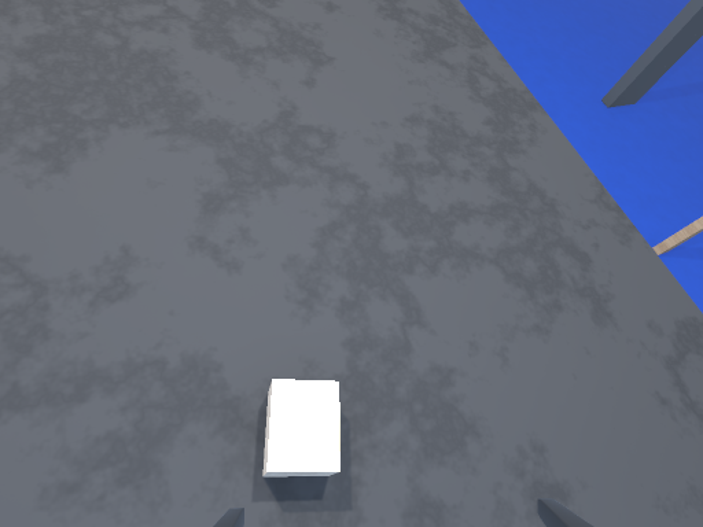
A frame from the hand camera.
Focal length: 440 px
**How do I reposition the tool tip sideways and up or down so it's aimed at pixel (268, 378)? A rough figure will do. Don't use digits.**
Six centimetres left, one centimetre up

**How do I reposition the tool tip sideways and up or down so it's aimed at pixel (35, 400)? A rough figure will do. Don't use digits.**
Sixteen centimetres left, zero centimetres up

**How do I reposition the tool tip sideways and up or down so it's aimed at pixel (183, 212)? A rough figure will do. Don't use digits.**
Twelve centimetres left, eleven centimetres up

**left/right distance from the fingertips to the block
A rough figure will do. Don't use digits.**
Three centimetres left

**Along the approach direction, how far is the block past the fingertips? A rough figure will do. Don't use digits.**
Nine centimetres

